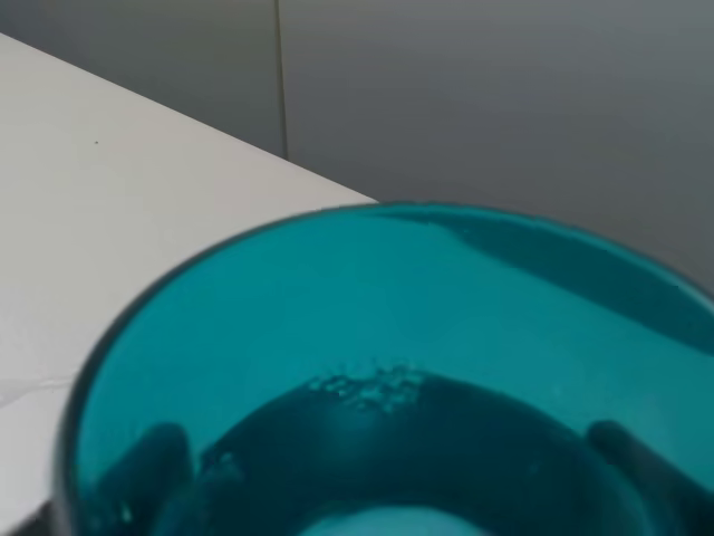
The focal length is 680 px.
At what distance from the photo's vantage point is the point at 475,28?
338mm

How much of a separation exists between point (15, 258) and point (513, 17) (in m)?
0.243

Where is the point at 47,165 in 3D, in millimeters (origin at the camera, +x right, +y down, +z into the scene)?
(-144, -48, 317)

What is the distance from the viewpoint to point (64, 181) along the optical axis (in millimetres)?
307

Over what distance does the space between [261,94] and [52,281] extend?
0.233 metres

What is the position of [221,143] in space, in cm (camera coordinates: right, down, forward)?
(-6.7, -6.2, 33.3)

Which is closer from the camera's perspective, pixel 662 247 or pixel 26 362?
pixel 26 362

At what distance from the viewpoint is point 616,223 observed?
35.4 centimetres

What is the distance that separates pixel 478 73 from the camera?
352mm

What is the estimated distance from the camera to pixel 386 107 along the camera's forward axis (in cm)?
39.9

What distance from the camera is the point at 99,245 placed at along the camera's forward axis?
27.2 cm

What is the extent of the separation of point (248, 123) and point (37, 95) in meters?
0.140

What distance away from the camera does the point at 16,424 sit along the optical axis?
8.03 inches

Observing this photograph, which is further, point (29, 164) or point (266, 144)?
point (266, 144)

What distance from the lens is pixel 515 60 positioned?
0.336 meters

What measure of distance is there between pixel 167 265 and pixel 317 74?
19.7cm

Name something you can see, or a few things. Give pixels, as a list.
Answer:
- cup (391, 336)

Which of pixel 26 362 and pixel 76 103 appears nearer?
pixel 26 362
